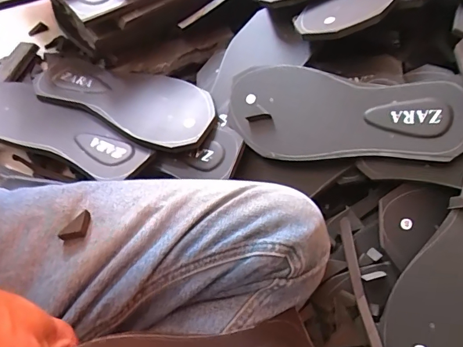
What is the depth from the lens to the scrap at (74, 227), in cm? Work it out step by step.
Opposite edges: (59, 238), (89, 212)
True span across the line of sight ≈ 3.2 cm
Span in pixels = √((89 - 59)² + (238 - 212)²) = 40 px
Focal length ≈ 410 px
Depth = focal length · true span / span in pixels = 410 · 3.2 / 40 = 32.8 cm
